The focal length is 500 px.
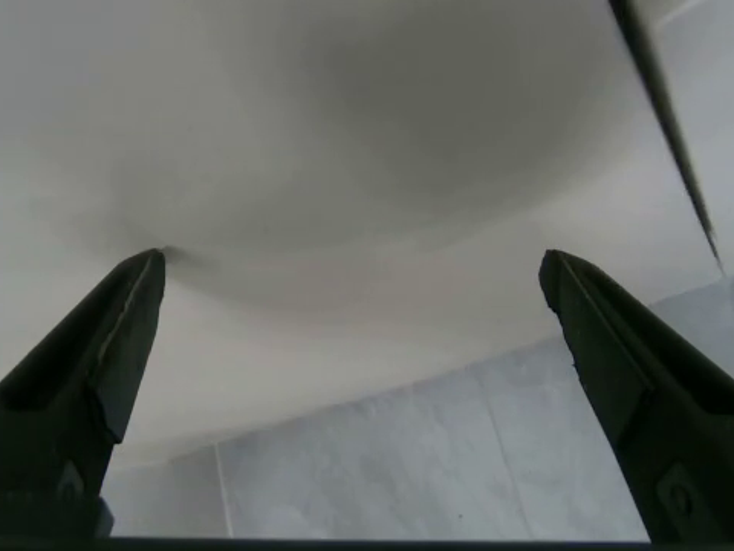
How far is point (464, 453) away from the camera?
2.240 feet

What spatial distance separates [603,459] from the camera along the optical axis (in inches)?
23.12

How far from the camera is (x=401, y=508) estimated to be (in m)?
0.727

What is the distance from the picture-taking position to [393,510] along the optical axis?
73.3 cm

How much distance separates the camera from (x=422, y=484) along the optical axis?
28.05 inches

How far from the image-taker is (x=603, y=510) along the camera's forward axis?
0.578 meters

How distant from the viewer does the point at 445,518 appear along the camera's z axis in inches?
26.93
